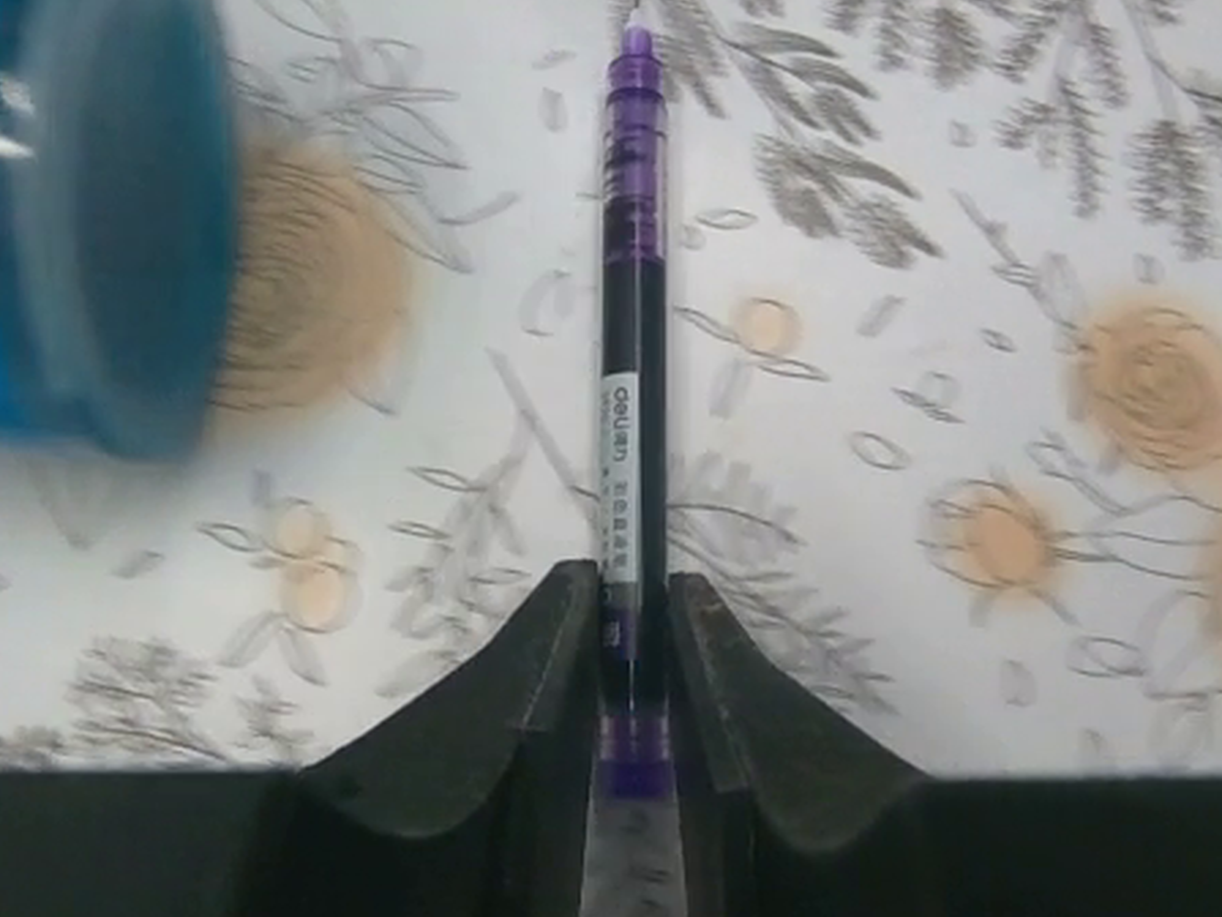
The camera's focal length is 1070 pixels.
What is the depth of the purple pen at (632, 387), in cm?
16.5
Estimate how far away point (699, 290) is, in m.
0.166
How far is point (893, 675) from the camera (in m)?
0.156
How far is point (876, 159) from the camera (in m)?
0.174
